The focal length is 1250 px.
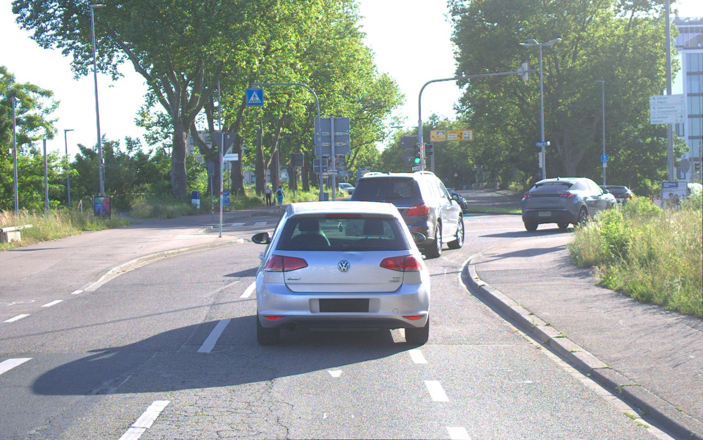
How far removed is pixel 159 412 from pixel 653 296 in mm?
8902

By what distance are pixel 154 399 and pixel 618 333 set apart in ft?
18.6

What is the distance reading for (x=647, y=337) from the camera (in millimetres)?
12643

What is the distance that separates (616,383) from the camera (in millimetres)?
10229

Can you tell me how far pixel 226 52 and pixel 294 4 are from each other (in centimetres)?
506

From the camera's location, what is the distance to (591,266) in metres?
21.6

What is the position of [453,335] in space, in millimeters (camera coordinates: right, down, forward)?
(1139, 1300, 13729)

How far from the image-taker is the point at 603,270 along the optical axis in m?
20.9

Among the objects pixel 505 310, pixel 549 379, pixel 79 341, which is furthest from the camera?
pixel 505 310

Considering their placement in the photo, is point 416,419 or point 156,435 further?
point 416,419

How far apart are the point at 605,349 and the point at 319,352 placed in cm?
275

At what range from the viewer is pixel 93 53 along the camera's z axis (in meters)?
75.0

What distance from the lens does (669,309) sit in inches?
602

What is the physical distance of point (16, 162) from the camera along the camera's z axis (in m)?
46.8

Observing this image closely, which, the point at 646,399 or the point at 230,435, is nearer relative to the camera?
the point at 230,435

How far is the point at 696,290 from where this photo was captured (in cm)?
1590

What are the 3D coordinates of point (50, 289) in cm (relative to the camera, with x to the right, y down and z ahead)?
(-504, 123, 2117)

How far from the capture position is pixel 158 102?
241 ft

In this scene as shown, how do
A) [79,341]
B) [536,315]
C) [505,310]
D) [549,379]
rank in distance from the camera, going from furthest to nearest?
[505,310]
[536,315]
[79,341]
[549,379]

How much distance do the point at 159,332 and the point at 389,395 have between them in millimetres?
4939

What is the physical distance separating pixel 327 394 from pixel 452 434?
5.88ft

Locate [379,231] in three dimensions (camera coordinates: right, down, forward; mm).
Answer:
(291, 149, 11942)
